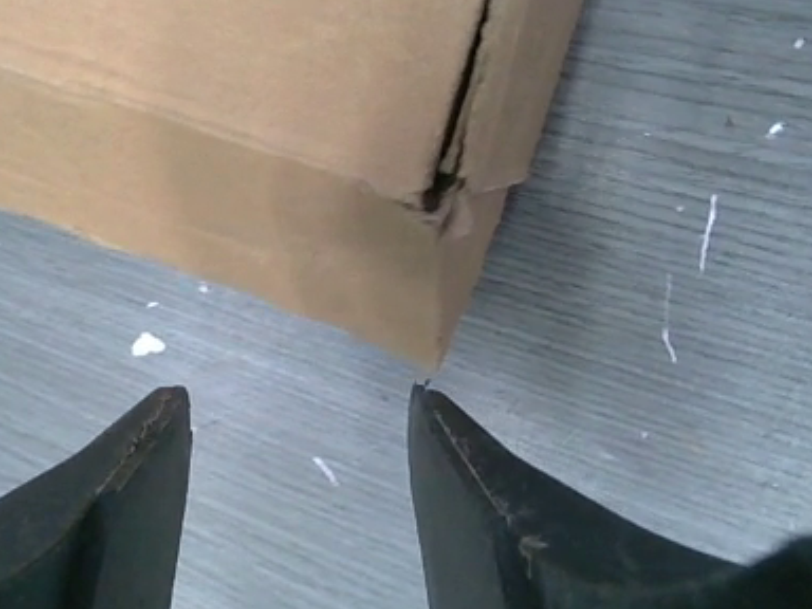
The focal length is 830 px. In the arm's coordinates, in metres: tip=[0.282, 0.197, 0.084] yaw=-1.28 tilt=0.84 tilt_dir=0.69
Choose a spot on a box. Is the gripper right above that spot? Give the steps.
Box: at (237, 32)
Going straight down, the gripper lands at: (377, 355)
Error right in the image: about -0.011 m
Error up in the image: about 0.066 m
Image right, in the arm's axes = (cos(yaw), sin(yaw)) = (cos(-1.28), sin(-1.28)) = (0.287, -0.958)
Image up, in the arm's axes = (-sin(yaw), cos(yaw)) = (0.958, 0.287)
Move = error right * image right + error up * image up = -0.011 * (0.287, -0.958) + 0.066 * (0.958, 0.287) = (0.060, 0.029) m
Goal = tip + move = (0.282, 0.197) + (0.060, 0.029) = (0.342, 0.226) m
Distance to move = sqrt(0.060^2 + 0.029^2) = 0.067 m
Lined up (within 0.02 m)? 0.067 >= 0.02, so no
